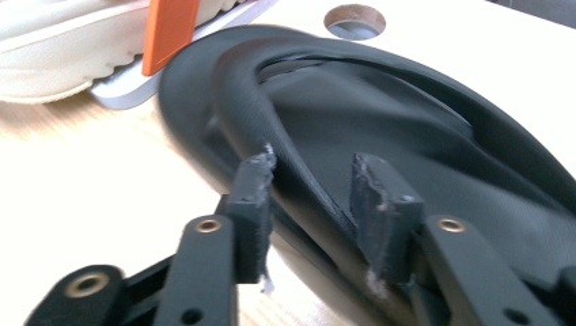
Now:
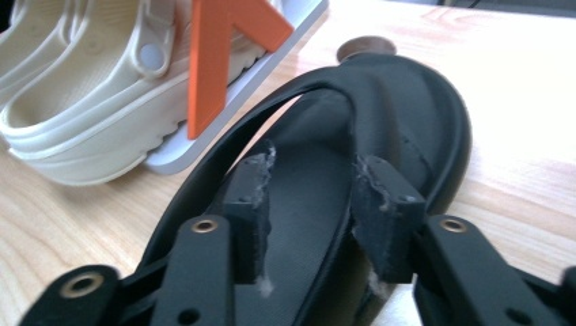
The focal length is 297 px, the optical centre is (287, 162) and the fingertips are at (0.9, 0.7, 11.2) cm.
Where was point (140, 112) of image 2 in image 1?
[89, 31]
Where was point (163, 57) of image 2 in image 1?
out of view
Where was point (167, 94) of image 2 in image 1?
[124, 18]
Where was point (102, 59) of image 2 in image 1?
out of view
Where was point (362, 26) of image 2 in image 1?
out of view
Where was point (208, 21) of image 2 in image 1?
out of view
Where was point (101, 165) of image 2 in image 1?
[35, 82]
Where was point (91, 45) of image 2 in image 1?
out of view
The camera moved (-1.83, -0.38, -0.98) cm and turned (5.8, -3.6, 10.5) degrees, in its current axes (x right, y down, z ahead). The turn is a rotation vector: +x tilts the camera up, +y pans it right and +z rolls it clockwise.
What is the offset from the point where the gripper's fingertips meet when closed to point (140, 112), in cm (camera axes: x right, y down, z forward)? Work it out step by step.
In image 1: (89, 31)
Lens distortion: small
Without the rotation = (89, 31) rotated by (-5.8, 3.6, -10.5) degrees = (104, 103)
Parallax in x = 104 - 140 = -36 px
Pixels from centre = 104 - 287 = -183 px
Depth = (focal length * move right - pixels from centre * move ahead) / parallax = (297 * (-1.83) - (-183) * (-0.98)) / (-36) = (-543.51 - 179.34) / (-36) = -722.85 / (-36) = 20.1 cm
Right of the camera = (x - centre x) * depth / focal length = (140 - 287) * 20.1 / 297 = -9.9 cm
Down from the camera = (y - centre y) * depth / focal length = (112 - 162) * 20.1 / 297 = -3.4 cm
Offset = (right, down, depth) - fingertips = (-9.9, -3.4, 20.1) - (0.9, 0.7, 11.2) = (-10.8, -4.1, 8.9) cm
Between the fingers? no
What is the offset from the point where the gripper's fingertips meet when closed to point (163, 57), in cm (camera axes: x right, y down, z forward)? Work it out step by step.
In image 1: out of view, so can't triangulate
Depth ≈ 19.1 cm
Right of the camera = (x - centre x) * depth / focal length = (163 - 287) * 19.1 / 297 = -8.0 cm
Down from the camera = (y - centre y) * depth / focal length = (57 - 162) * 19.1 / 297 = -6.8 cm
Offset = (right, down, depth) - fingertips = (-8.0, -6.8, 19.1) - (0.9, 0.7, 11.2) = (-8.9, -7.5, 7.9) cm
Between the fingers? no
